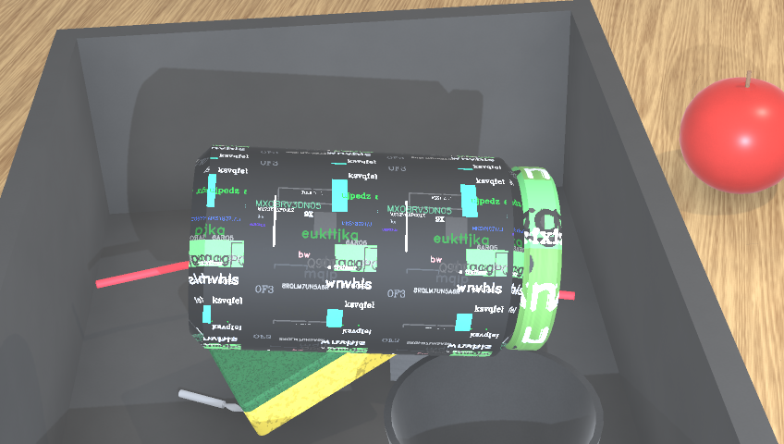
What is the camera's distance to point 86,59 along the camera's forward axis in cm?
73.8

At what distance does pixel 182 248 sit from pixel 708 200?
0.31 meters

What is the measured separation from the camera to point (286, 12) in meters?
1.02

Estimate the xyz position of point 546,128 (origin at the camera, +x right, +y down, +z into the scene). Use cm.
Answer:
(9.1, -5.5, 78.1)

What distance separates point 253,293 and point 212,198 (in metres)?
0.04

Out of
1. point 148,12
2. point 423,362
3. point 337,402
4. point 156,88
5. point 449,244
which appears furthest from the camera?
point 148,12

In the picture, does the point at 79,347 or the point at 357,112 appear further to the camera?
the point at 357,112

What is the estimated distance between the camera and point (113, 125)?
0.76 metres

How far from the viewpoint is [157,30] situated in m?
0.73

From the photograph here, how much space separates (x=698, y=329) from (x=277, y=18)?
335mm

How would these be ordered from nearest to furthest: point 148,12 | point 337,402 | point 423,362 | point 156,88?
point 423,362 → point 337,402 → point 156,88 → point 148,12

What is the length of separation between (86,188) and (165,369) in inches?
4.75

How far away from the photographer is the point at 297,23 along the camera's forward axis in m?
0.74

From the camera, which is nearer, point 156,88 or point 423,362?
point 423,362

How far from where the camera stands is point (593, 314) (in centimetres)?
70.2

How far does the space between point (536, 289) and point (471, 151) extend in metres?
0.28

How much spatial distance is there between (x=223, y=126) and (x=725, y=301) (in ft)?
0.98

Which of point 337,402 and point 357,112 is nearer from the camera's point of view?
point 337,402

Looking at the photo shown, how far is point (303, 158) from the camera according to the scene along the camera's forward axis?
521mm

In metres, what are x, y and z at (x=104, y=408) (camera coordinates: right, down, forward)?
(-0.142, 0.092, 0.655)

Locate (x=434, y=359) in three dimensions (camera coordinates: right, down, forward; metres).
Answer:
(0.018, 0.058, 0.558)

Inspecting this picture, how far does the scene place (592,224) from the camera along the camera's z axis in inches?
28.09

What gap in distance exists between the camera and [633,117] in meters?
0.64
